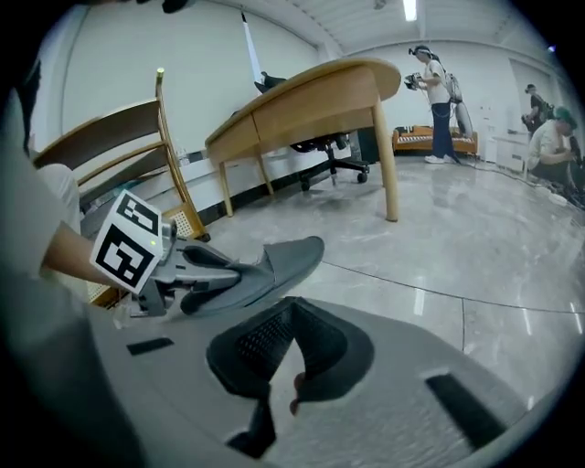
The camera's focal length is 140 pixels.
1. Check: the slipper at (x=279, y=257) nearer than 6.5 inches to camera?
No
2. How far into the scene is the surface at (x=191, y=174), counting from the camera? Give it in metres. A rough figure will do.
About 0.68 metres from the camera.
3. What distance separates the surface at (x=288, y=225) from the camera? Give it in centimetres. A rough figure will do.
It's about 51 centimetres away.
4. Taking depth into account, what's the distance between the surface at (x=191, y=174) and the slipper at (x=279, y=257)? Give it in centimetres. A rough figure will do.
Around 82 centimetres, point to point.
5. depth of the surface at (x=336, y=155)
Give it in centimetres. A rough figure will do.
Somewhere near 186 centimetres.
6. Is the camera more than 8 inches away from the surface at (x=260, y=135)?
Yes
